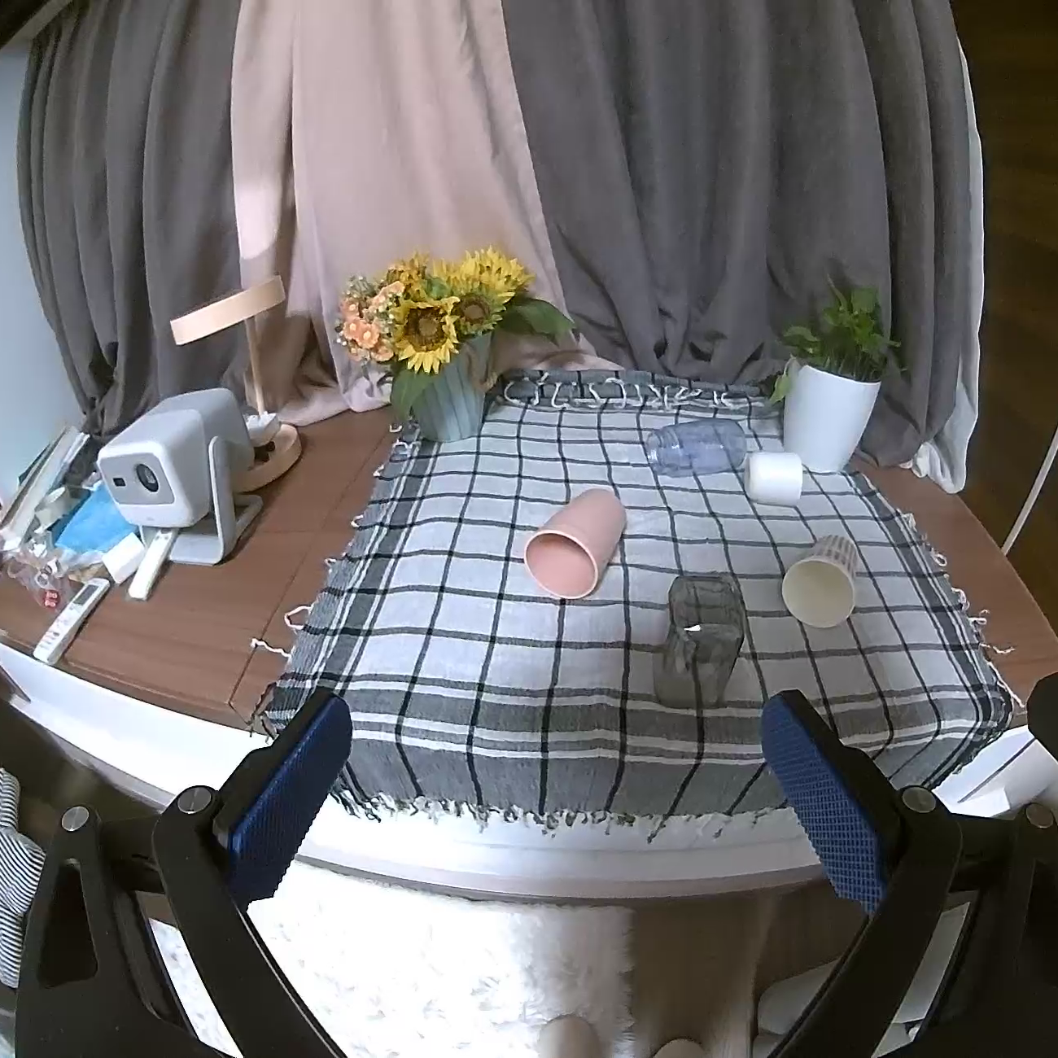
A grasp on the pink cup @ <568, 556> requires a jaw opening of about 6.7 cm.
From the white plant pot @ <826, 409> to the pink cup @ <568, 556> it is 42.6 cm.
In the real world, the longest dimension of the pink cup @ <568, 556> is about 11.8 cm.
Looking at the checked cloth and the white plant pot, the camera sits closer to the checked cloth.
